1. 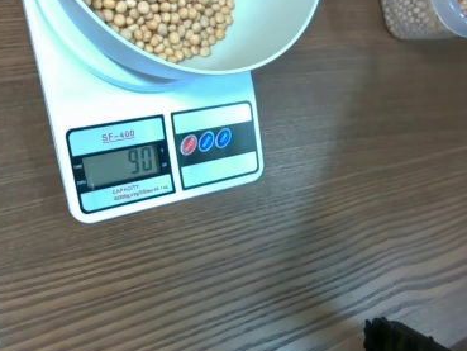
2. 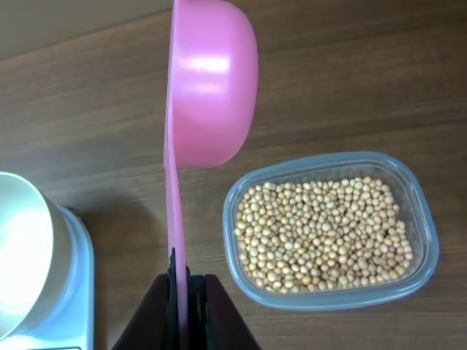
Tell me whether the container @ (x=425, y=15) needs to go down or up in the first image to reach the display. down
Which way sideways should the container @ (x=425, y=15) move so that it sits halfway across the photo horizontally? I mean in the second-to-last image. left
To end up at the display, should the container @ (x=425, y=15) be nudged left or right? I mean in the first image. left
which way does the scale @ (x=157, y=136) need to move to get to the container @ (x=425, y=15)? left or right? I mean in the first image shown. right
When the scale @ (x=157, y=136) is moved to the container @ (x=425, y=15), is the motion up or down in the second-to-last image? up
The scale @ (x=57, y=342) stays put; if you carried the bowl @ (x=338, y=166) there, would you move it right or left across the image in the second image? left
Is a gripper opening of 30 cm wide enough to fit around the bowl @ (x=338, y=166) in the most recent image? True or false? True.
